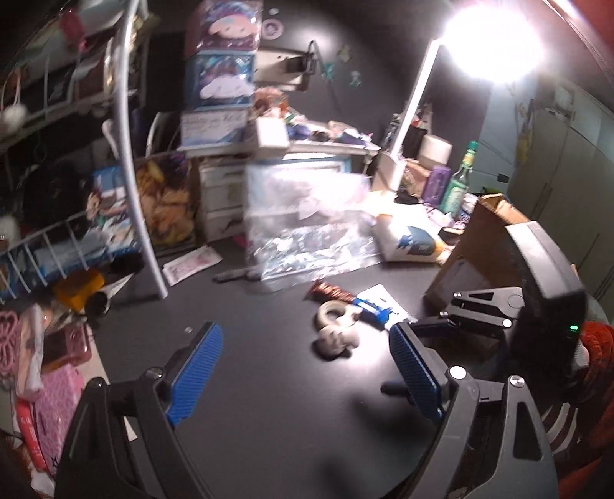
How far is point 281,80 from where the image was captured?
0.401 meters

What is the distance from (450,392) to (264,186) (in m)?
0.298

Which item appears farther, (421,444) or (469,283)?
(469,283)

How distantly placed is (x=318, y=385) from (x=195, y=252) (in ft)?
0.857

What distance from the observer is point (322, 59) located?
38.3cm

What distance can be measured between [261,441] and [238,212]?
0.316 meters

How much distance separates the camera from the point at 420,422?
18.9cm

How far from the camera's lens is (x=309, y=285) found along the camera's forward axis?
325 mm

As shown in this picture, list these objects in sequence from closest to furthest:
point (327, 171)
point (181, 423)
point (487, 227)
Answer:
1. point (181, 423)
2. point (487, 227)
3. point (327, 171)

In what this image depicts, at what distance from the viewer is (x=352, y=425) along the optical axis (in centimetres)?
18.8

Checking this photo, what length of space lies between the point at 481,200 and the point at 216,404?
357mm

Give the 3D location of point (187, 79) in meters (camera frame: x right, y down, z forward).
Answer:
(-0.163, -0.248, 0.222)

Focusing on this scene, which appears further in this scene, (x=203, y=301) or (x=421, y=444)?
(x=203, y=301)

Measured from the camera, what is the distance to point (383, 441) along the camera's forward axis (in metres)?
0.174

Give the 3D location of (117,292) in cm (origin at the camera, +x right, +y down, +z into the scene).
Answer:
(-26.7, 4.7, 25.2)

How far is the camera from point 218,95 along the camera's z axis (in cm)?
23.9

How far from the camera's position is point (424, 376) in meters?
0.073
